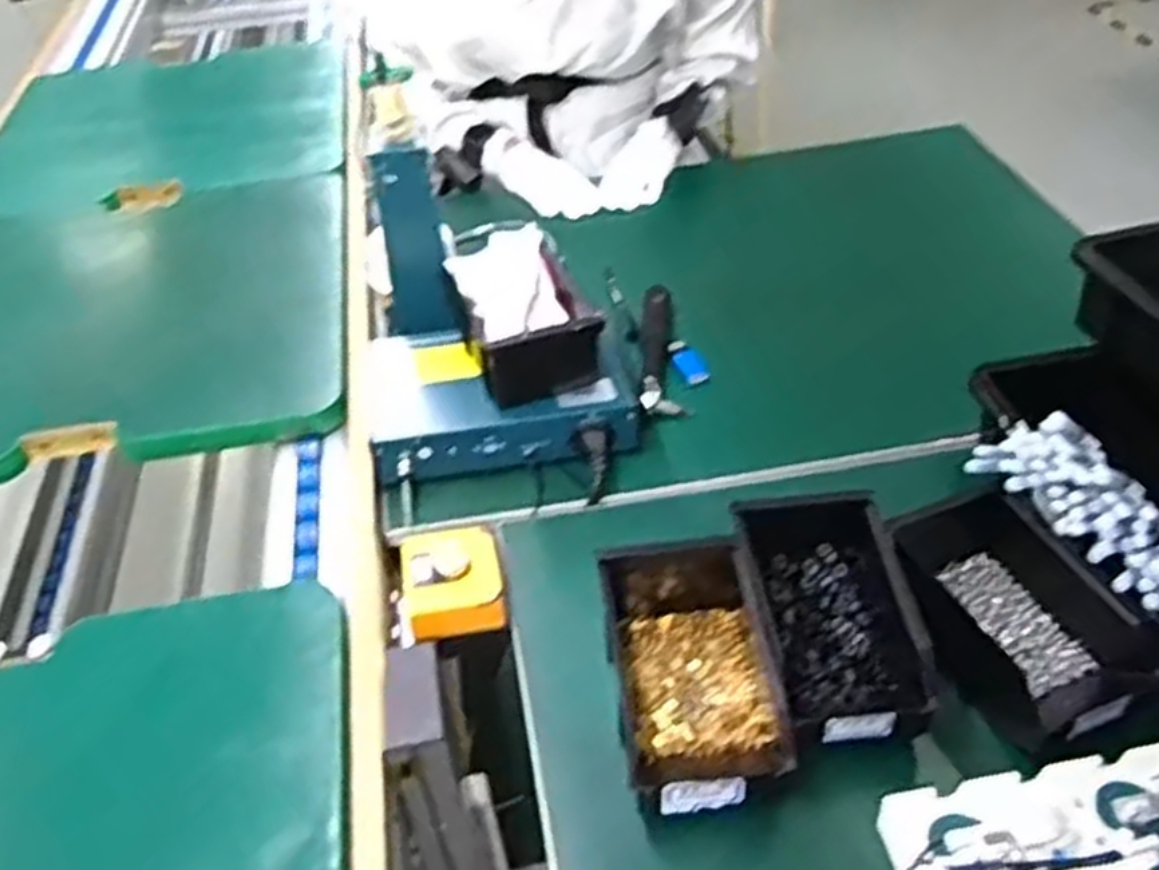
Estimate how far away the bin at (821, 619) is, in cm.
73.3
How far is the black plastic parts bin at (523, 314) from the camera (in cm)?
93.3
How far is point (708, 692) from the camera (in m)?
0.67
